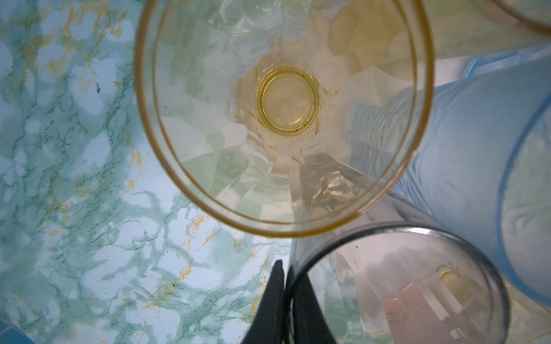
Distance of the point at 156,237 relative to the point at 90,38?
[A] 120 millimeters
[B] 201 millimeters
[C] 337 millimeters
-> [B]
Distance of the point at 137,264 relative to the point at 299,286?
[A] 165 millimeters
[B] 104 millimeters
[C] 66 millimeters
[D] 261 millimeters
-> [D]
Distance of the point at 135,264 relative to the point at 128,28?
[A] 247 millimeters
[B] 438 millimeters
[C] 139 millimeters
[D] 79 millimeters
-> [A]
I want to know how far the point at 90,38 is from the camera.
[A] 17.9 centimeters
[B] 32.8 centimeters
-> [A]
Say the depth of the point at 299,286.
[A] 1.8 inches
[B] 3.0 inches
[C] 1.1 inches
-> [B]
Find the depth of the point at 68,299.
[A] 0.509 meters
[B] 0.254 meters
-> [B]
